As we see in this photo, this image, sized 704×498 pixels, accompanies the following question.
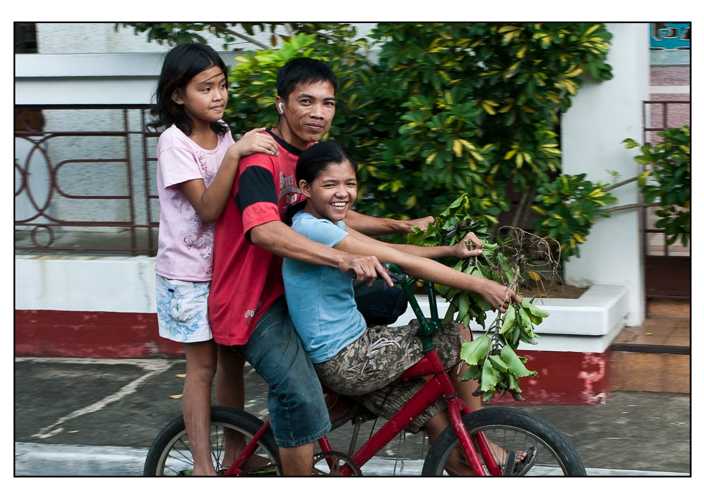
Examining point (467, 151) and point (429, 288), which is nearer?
point (429, 288)

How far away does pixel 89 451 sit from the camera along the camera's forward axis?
3.92m

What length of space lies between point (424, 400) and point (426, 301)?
6.14 feet

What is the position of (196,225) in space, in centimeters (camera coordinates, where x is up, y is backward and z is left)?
(9, -279, 60)

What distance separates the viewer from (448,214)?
106 inches

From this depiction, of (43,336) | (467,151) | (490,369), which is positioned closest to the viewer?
(490,369)

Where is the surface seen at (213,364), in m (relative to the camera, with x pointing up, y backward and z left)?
(-0.47, -2.92, 0.57)

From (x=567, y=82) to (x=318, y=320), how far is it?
2674mm

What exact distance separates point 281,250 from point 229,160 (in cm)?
39

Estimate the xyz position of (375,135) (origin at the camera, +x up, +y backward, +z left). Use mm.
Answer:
(729, -4594, -149)

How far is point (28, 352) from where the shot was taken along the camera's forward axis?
5.35 m

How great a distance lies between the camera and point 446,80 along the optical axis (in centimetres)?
425

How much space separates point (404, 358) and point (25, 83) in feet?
14.7

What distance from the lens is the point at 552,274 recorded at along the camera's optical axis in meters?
2.71

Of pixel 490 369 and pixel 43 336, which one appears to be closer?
pixel 490 369

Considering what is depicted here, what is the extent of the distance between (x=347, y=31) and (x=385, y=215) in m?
1.27

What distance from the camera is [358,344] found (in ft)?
8.52

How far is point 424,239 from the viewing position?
9.04ft

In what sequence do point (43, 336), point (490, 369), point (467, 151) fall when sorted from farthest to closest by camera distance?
point (43, 336)
point (467, 151)
point (490, 369)

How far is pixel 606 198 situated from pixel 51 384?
3.86 metres

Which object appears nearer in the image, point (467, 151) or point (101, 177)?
point (467, 151)

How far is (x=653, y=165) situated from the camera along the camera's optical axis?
4.57 meters

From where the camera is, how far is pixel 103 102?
17.9ft
